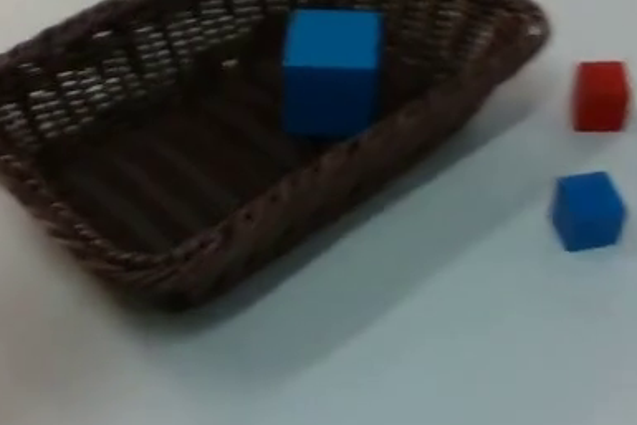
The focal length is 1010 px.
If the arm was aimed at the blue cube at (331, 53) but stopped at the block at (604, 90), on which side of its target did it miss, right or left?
Right.

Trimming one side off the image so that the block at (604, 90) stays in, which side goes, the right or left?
Left.

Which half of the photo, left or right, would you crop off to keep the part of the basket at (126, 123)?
Right.

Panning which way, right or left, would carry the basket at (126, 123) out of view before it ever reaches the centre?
Right.

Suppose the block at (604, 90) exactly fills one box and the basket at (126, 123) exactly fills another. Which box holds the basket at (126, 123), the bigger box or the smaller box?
The bigger box.

